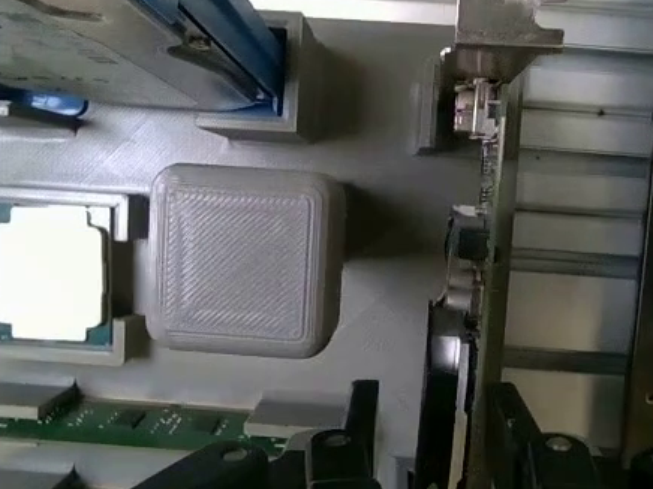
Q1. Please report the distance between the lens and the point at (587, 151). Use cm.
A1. 22.2 cm

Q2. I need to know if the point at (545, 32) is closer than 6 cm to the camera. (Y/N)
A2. N

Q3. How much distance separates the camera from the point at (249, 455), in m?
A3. 0.105 m

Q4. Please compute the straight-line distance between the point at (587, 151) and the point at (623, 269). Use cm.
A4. 4.9 cm

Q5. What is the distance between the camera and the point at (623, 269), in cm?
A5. 22.3 cm

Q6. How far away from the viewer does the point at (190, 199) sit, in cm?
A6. 8.9 cm

